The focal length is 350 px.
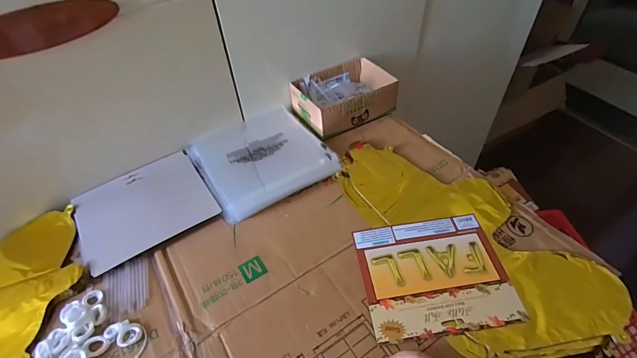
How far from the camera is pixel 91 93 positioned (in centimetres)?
62.1

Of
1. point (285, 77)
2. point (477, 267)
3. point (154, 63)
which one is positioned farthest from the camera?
point (285, 77)

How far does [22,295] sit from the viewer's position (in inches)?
18.85

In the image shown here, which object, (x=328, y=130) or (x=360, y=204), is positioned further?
(x=328, y=130)

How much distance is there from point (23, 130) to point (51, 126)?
38mm

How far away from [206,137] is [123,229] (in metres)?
0.226

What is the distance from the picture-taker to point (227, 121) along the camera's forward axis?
0.706 meters

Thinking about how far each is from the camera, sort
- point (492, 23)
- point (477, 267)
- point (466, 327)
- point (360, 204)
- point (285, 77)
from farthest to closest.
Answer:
point (492, 23)
point (285, 77)
point (360, 204)
point (477, 267)
point (466, 327)

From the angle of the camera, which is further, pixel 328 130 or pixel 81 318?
pixel 328 130

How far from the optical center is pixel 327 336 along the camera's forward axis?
434 mm

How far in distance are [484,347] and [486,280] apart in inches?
3.43

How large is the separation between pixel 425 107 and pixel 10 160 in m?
1.524

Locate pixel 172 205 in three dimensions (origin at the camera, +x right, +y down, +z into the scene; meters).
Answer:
(-0.241, 0.044, 0.575)

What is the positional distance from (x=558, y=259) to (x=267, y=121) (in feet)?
1.802

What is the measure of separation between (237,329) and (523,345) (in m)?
0.350

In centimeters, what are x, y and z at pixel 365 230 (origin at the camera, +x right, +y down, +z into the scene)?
(7.1, 7.9, 53.0)

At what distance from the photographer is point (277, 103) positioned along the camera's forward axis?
2.428 feet

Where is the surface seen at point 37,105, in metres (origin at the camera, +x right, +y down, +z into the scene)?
(-0.464, -0.121, 0.574)

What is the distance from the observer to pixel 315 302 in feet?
1.518

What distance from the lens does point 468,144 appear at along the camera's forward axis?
161.1cm

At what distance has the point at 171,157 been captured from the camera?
2.160 feet

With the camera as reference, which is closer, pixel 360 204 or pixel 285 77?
pixel 360 204

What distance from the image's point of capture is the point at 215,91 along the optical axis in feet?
2.308
